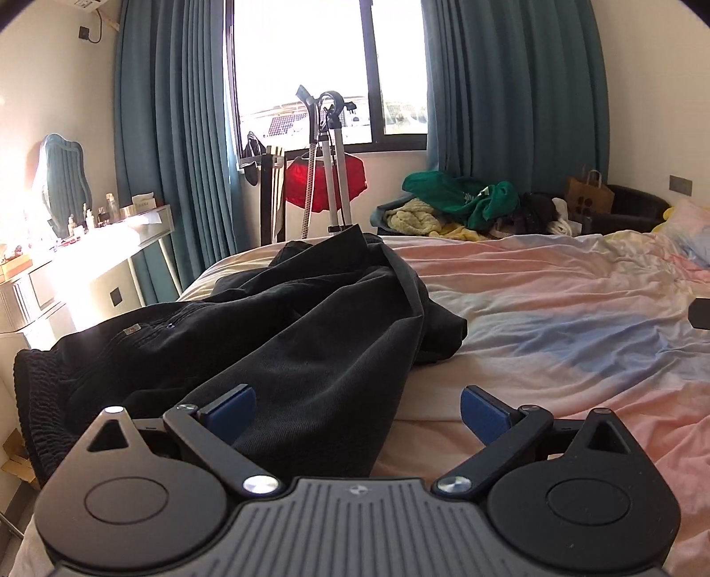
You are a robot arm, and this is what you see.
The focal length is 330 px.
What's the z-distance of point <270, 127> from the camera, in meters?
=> 1.817 m
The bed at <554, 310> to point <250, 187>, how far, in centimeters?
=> 178.3 cm
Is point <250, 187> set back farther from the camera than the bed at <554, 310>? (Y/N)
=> Y
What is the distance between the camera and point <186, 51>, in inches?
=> 51.3 in
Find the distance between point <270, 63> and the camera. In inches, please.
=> 63.5 in
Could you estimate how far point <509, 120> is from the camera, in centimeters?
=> 158.0 cm
